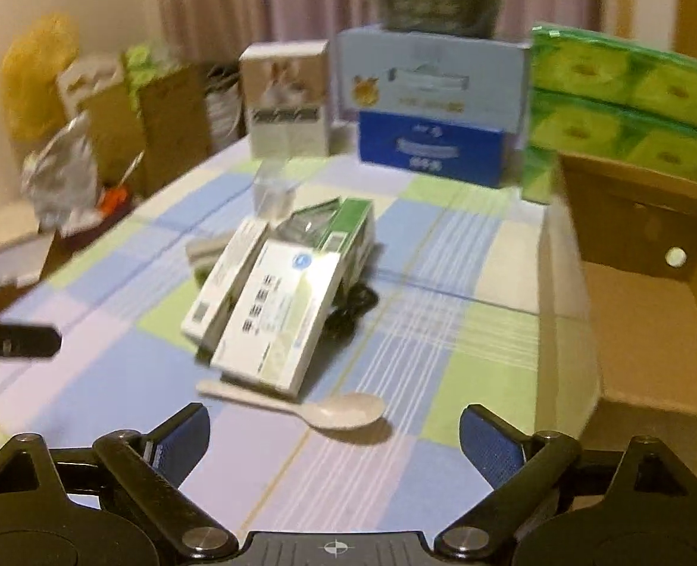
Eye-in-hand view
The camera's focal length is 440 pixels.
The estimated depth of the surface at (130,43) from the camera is 165.8 centimetres.
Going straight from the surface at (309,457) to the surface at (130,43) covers 207.7 centimetres.
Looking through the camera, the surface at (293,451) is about 29.4 centimetres away.
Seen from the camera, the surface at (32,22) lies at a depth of 117.9 centimetres.
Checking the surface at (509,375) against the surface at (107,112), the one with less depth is the surface at (509,375).
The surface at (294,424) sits 31.2 centimetres from the camera.
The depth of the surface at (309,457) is 28.9 centimetres.
